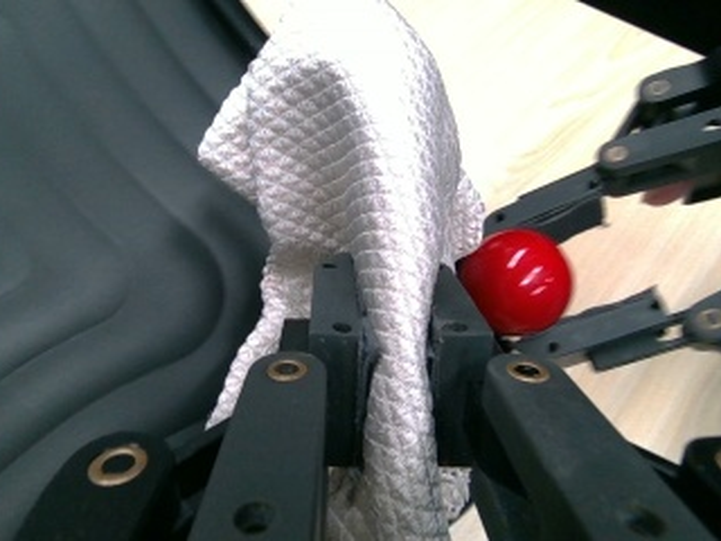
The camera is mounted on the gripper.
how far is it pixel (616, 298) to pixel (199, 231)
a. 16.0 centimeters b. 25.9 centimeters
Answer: b
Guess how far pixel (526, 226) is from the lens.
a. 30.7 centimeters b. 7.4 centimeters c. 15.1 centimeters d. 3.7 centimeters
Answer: c
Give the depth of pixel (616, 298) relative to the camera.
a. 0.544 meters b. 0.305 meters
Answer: b
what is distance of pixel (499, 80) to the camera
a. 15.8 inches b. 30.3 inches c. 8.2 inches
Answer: a
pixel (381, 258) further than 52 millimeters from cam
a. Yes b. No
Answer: a
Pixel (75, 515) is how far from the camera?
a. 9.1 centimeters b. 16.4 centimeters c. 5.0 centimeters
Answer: c
